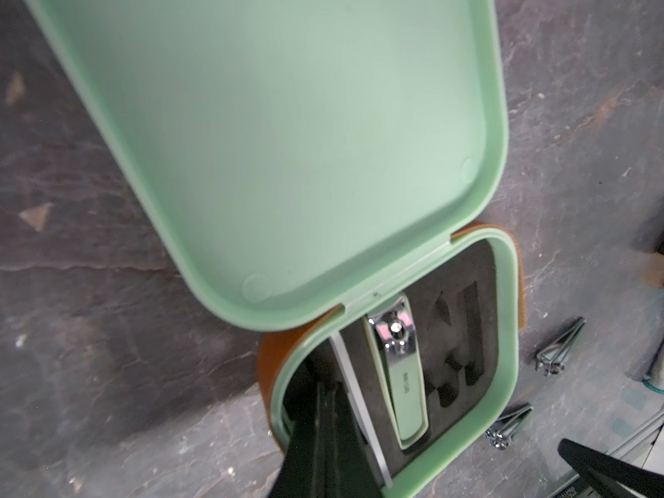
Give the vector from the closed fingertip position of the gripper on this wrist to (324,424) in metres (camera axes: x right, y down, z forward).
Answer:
(0.001, -0.004, -0.021)

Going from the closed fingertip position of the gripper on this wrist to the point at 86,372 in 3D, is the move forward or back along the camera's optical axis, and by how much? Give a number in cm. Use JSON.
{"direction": "back", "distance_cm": 2.3}

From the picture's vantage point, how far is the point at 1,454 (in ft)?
0.231

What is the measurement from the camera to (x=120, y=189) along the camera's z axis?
6.5 cm

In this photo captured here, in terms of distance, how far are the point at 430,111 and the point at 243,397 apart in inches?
4.30

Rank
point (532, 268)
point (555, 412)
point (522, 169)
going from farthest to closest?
point (555, 412), point (532, 268), point (522, 169)

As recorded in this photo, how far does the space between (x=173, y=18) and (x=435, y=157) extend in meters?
0.078

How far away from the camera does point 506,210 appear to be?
0.134 metres

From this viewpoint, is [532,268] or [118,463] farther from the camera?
[532,268]

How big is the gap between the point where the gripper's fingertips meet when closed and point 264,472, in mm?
47

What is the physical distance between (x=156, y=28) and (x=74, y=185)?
1.48 inches

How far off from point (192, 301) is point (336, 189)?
0.170ft

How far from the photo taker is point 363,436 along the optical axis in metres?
0.116

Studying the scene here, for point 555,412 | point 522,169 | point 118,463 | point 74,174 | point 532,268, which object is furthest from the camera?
point 555,412

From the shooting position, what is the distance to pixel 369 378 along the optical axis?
4.23 inches

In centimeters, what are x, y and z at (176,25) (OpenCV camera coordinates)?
(-3.4, -4.6, 5.9)

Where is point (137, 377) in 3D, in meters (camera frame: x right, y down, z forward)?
(-0.057, 0.035, 0.080)

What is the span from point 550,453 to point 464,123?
1.019 ft

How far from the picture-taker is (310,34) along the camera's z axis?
0.069 m

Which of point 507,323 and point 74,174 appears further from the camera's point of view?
point 507,323

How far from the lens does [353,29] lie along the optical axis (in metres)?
0.072

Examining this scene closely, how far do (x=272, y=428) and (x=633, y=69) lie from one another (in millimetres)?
231

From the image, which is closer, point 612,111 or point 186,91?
point 186,91

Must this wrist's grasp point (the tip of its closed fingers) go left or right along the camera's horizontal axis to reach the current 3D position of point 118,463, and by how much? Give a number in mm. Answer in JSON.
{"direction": "left", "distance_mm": 63}

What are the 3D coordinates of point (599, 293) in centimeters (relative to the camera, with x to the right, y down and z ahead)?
(19.2, 3.0, 20.8)

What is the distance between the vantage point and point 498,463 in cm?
21.6

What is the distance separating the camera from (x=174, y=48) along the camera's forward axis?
0.197 ft
